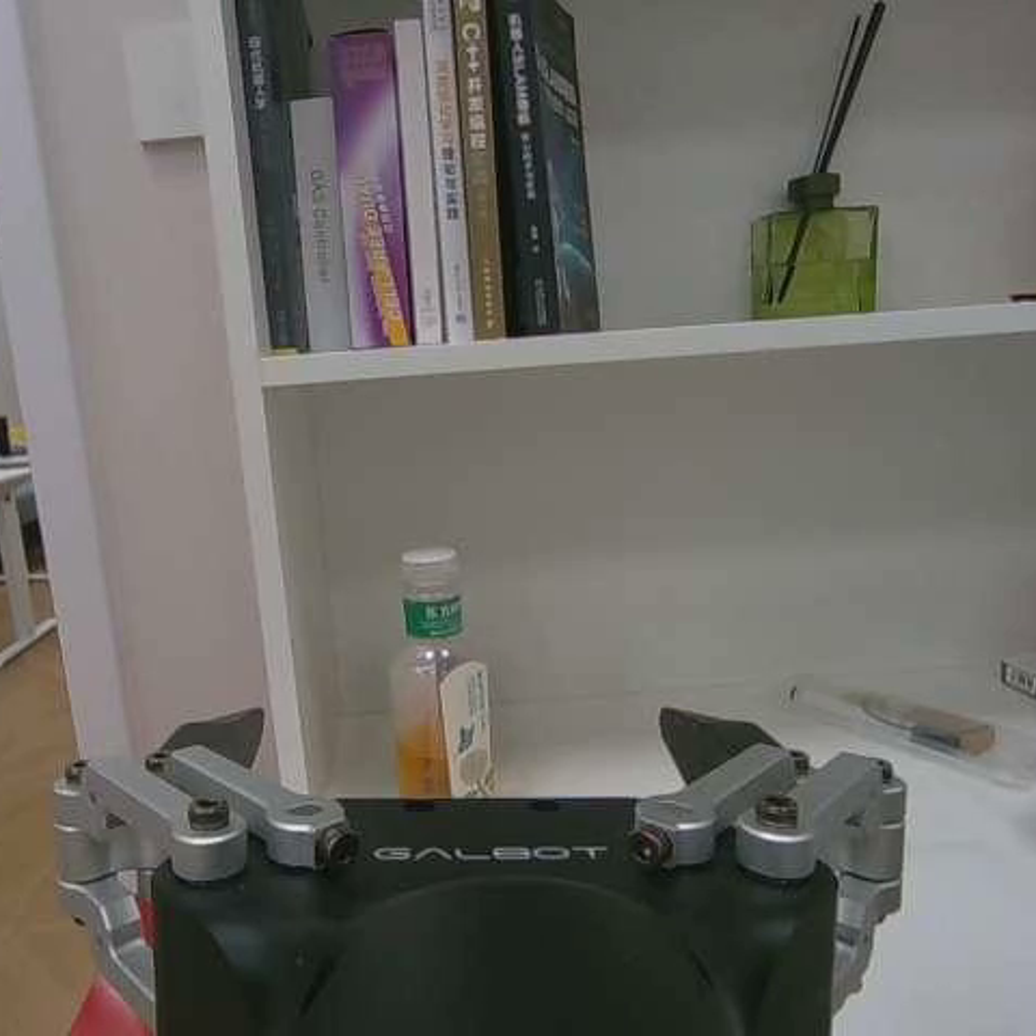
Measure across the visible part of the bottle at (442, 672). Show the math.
Actual size ≈ 6.5 cm
Edge pixels: (392, 676), (485, 670)
Size in pixels = √((485 - 392)² + (676 - 670)²) = 93 px
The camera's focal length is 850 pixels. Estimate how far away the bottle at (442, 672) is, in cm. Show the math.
Depth = focal length · actual size / size in pixels = 850 · 6.5 / 93 = 59.4 cm
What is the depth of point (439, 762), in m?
0.590
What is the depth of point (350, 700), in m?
0.820
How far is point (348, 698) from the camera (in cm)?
82.0
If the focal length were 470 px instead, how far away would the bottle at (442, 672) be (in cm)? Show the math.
Depth = focal length · actual size / size in pixels = 470 · 6.5 / 93 = 32.8 cm
